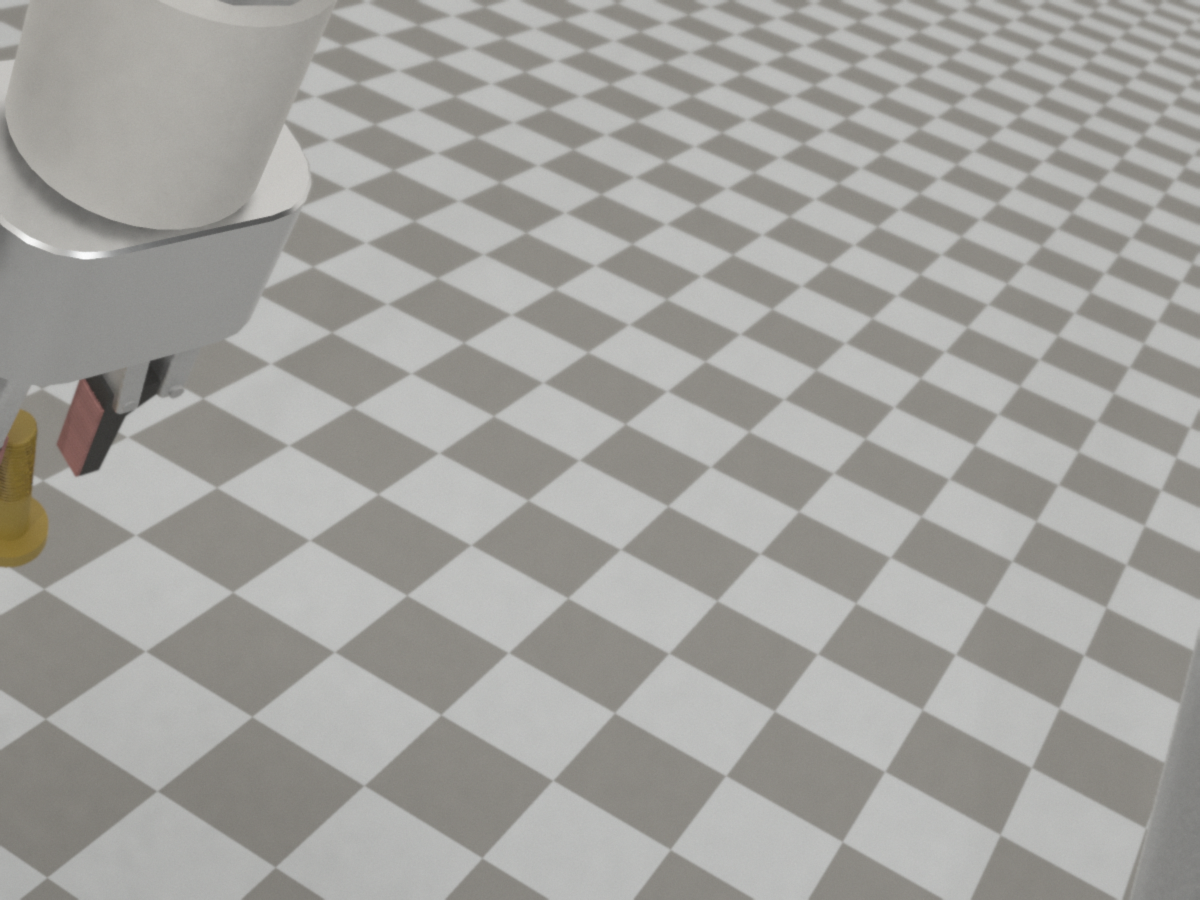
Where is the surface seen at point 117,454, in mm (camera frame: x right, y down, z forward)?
(-205, 2, 684)

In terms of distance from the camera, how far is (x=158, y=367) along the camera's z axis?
0.452 meters

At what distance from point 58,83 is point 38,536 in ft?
0.663

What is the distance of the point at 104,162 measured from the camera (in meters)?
0.332

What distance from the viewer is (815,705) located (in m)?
0.660

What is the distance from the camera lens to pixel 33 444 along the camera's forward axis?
445 mm

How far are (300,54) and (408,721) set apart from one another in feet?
1.054

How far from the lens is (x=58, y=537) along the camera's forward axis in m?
0.629

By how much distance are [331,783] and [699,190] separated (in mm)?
643

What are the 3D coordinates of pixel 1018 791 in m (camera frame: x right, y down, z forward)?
(0.168, 0.137, 0.646)

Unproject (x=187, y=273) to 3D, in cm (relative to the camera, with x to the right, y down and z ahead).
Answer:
(-9.4, -4.0, 36.8)

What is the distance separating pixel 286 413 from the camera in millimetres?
743

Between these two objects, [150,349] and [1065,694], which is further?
[1065,694]

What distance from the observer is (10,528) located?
478 mm

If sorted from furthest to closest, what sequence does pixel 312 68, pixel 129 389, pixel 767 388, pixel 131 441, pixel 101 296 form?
pixel 312 68 > pixel 767 388 > pixel 131 441 > pixel 129 389 > pixel 101 296

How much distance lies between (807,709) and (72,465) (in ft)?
1.047

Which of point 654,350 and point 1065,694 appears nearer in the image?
point 1065,694

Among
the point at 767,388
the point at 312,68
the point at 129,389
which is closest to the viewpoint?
the point at 129,389

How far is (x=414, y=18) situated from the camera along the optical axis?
1.258m

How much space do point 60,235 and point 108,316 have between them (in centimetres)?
2.8

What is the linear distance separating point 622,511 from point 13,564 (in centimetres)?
32.0

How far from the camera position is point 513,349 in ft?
2.784

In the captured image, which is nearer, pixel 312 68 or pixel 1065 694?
pixel 1065 694
